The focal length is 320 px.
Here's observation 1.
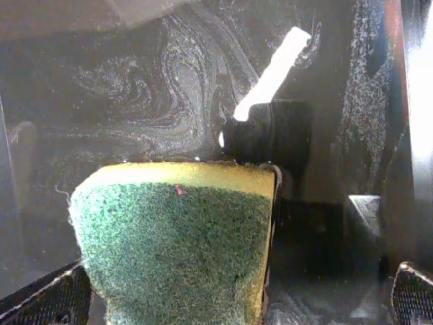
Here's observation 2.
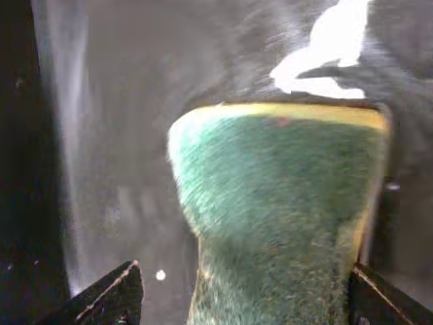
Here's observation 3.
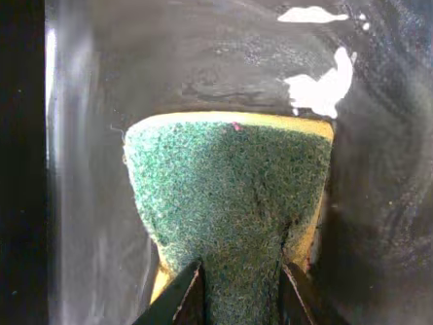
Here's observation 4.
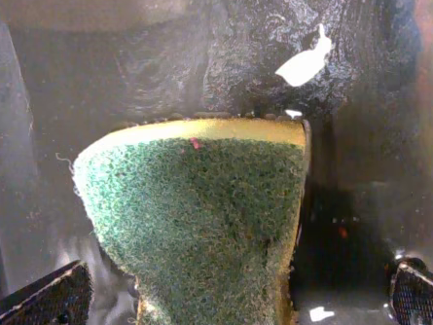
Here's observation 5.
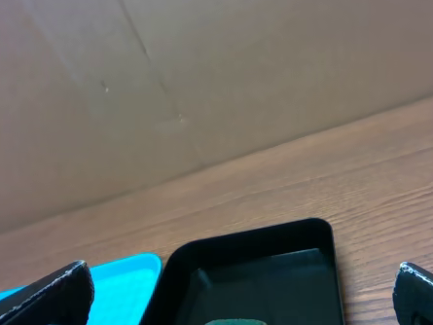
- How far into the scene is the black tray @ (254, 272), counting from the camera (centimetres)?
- 35.1 cm or so.
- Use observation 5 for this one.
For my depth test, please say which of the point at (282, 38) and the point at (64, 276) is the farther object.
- the point at (282, 38)
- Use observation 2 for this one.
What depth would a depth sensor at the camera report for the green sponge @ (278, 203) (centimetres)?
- Estimated at 8.9 cm.
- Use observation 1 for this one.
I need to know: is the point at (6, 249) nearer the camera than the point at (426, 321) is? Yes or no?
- No.
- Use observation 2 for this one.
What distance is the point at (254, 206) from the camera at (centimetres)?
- Depth: 9.1 cm.
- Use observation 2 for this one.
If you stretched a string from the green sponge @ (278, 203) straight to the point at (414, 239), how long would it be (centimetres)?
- The distance is about 4.9 cm.
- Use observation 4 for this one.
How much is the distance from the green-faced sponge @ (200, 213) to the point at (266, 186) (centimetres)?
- About 2.1 cm.
